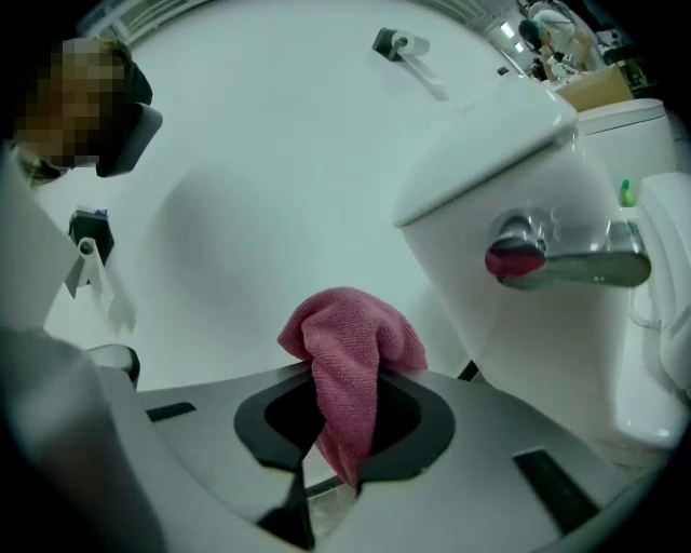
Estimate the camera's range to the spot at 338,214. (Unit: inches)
11.3 inches or so.
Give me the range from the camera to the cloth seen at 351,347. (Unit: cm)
Somewhere near 8.4 centimeters.
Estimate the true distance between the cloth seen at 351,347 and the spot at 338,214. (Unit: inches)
Estimated: 10.1 inches.
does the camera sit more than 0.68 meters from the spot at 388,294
nope
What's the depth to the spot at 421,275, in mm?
Roughly 338 millimeters from the viewpoint.
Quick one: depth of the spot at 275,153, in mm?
The camera is 250 millimeters from the spot at 275,153.
